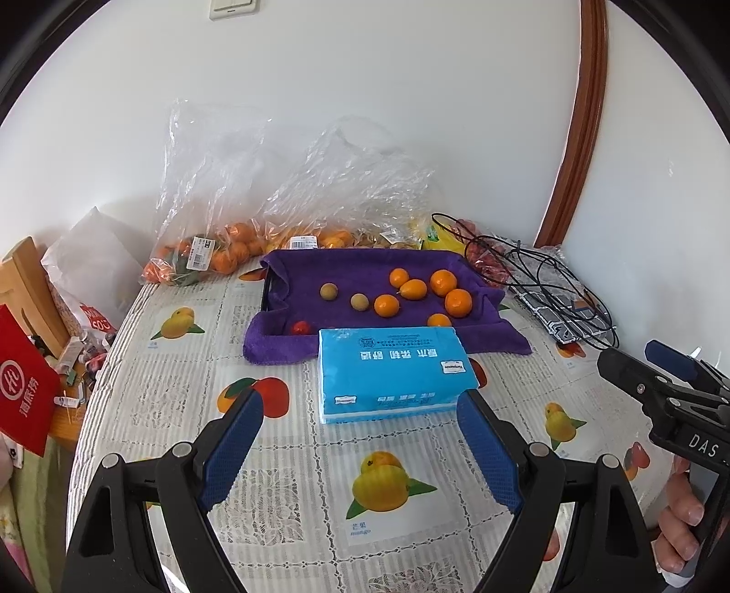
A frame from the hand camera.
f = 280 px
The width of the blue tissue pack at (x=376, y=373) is 9 cm.
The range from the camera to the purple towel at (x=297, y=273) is 46 cm.
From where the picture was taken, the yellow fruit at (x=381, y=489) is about 22 cm away.
